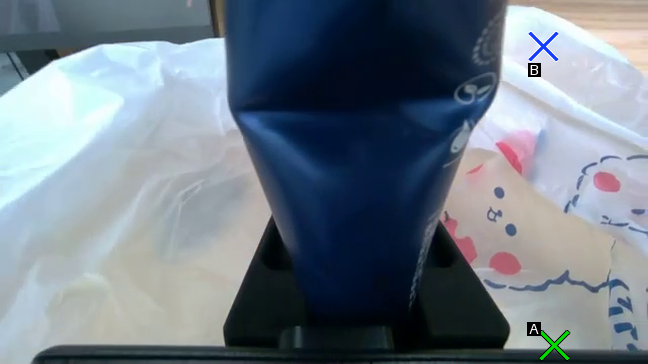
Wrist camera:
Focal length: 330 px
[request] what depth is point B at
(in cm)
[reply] 16.8 centimeters.
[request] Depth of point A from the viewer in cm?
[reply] 16.4 centimeters.
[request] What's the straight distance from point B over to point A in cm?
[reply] 15.0 centimeters.
